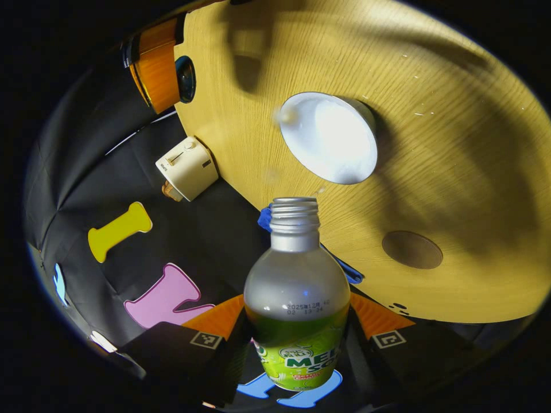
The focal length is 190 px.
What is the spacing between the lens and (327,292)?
7.5 cm

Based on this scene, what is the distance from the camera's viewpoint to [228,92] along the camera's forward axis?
0.212 meters

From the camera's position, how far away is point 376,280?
37.5 cm

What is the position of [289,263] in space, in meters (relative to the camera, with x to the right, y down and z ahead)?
(0.006, 0.031, 0.084)

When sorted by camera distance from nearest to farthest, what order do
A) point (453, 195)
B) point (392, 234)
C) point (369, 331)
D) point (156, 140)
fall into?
1. point (369, 331)
2. point (453, 195)
3. point (392, 234)
4. point (156, 140)

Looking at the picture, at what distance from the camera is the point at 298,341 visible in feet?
0.229

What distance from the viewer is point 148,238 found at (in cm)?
46.3

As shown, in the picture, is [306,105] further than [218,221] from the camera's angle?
No

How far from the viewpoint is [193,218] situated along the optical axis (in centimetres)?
54.5

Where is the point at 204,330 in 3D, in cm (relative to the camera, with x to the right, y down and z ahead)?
(-4.1, 7.4, 7.1)

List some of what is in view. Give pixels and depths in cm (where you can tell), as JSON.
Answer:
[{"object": "water bottle", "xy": [297, 286]}, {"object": "round brown coaster", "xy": [411, 250], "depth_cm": 20.0}, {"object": "white teacup", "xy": [330, 137], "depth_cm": 12.5}]

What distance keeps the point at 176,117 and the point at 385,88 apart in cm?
69.2

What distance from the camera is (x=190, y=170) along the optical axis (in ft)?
1.591

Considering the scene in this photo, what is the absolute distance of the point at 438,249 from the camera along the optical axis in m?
0.153

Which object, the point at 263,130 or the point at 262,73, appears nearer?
the point at 262,73

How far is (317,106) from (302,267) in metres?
0.113

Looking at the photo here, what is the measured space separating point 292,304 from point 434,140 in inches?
5.78

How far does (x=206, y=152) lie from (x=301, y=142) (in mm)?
426
